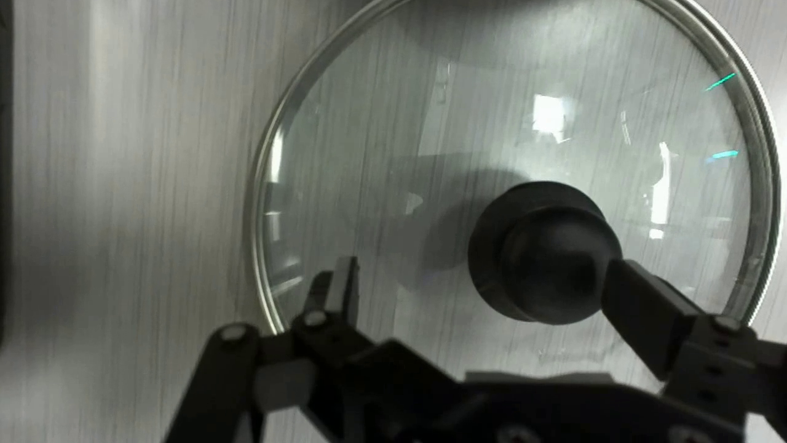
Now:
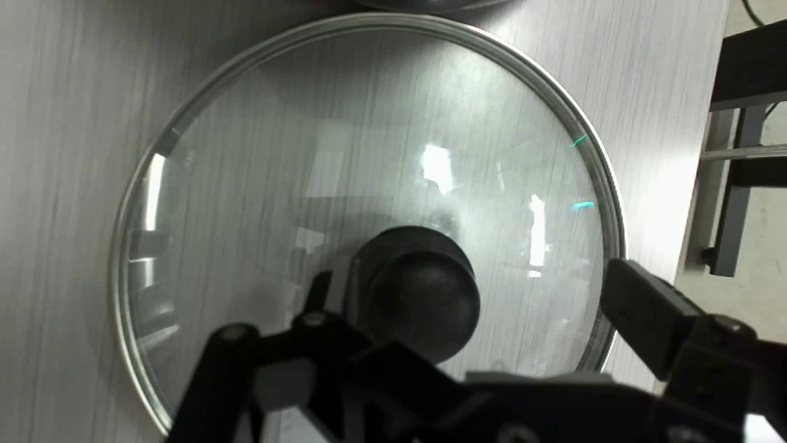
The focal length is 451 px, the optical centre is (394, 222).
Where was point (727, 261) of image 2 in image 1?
out of view
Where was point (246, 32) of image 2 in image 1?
out of view
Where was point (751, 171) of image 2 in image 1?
out of view
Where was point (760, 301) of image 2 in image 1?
out of view
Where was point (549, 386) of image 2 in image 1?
on the gripper
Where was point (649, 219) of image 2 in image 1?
out of view
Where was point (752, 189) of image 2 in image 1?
out of view
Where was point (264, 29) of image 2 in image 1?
out of view
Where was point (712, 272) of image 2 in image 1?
out of view
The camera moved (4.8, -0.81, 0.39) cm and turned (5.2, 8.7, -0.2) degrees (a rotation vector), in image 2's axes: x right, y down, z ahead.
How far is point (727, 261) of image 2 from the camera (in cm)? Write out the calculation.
Match in image 1: out of view, so can't triangulate
Depth by eye ≈ 125.9 cm
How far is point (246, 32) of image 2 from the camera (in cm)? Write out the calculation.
Match in image 1: out of view, so can't triangulate
Depth by eye ≈ 20.9 cm
